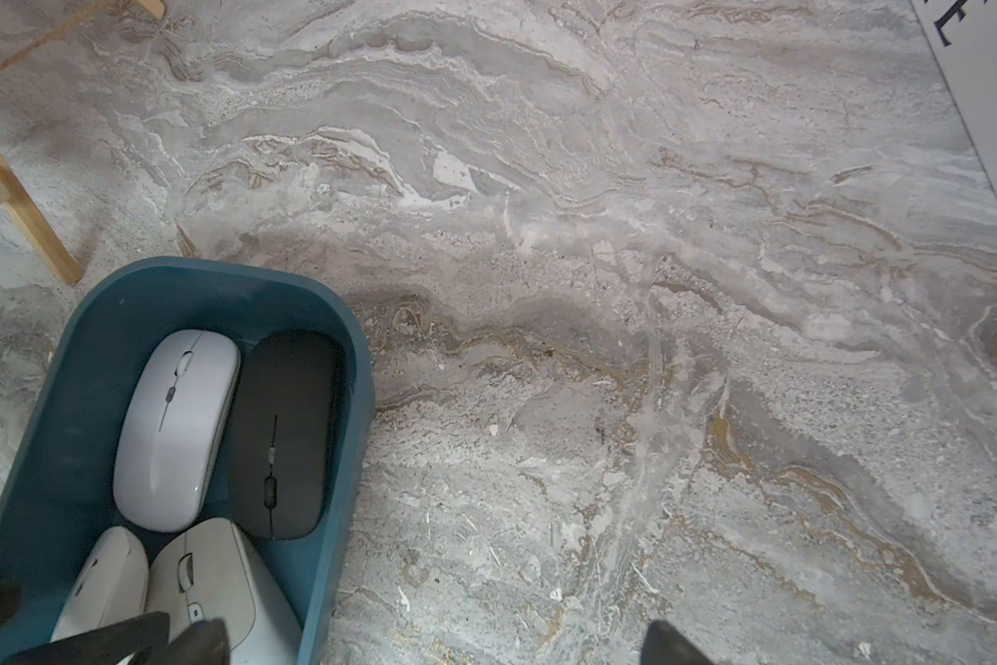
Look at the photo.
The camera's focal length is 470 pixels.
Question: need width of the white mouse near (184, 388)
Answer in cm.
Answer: Probably around 5.6 cm.

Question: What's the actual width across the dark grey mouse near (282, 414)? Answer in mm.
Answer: 60 mm wide.

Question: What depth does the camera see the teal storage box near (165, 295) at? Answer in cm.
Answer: It's roughly 26.3 cm from the lens.

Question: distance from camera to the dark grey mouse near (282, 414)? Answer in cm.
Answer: The camera is 25.6 cm from the dark grey mouse near (282, 414).

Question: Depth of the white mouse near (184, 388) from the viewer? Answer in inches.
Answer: Depth: 10.5 in.

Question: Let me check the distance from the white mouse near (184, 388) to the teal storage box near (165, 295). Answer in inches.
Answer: Somewhere around 2.0 in.

